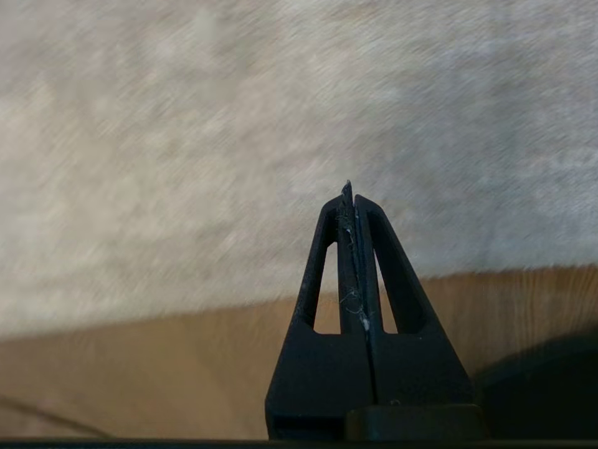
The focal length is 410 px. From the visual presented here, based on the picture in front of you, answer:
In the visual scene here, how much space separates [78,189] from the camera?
0.415 m

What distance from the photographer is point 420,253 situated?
42.6 centimetres

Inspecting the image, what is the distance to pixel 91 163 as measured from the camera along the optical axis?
0.395 meters

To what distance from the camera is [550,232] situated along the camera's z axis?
0.395m

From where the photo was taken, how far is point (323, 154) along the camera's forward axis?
370 mm

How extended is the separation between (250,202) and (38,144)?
203 millimetres

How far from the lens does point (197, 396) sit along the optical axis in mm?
637

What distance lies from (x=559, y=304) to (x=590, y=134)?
22.6 centimetres

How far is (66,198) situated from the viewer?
42.3 cm

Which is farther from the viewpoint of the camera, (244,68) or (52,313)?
(52,313)

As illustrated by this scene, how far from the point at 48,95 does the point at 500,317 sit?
1.750 ft

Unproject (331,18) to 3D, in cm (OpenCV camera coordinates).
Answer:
(2.5, -15.4, 30.4)

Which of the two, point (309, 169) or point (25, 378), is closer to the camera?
point (309, 169)

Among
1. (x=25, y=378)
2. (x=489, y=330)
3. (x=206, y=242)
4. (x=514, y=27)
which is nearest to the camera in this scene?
(x=514, y=27)

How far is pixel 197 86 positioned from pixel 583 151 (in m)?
0.341

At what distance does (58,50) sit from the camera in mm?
334

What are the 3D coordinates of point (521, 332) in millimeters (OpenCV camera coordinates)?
(285, 139, 503)

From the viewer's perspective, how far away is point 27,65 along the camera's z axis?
1.131 ft

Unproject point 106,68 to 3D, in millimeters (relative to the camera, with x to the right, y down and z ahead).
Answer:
(-157, -127, 340)

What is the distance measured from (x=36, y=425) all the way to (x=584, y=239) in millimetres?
901

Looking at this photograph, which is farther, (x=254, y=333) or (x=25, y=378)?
(x=25, y=378)

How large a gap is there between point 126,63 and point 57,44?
5.4 cm

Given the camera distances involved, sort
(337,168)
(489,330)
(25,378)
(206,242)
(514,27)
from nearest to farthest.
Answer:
1. (514,27)
2. (337,168)
3. (206,242)
4. (489,330)
5. (25,378)
